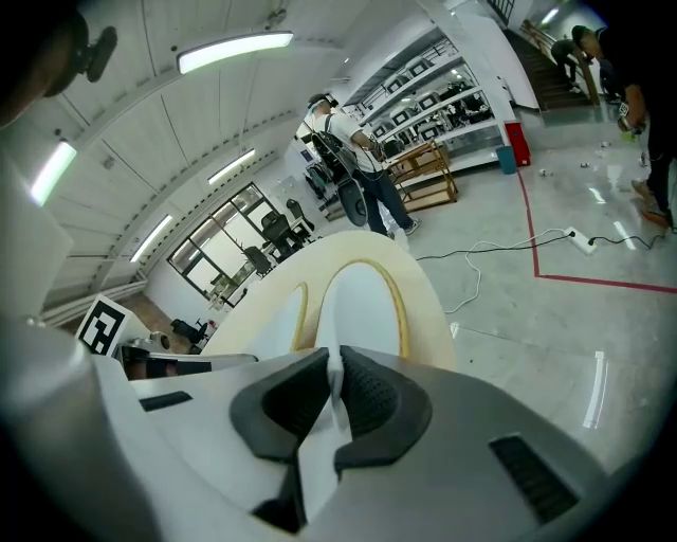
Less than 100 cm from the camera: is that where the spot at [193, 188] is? no
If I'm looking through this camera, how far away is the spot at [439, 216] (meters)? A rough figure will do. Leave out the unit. 1.52
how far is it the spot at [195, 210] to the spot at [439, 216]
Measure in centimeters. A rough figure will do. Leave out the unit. 560
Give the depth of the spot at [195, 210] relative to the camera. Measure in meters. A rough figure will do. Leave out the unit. 3.58
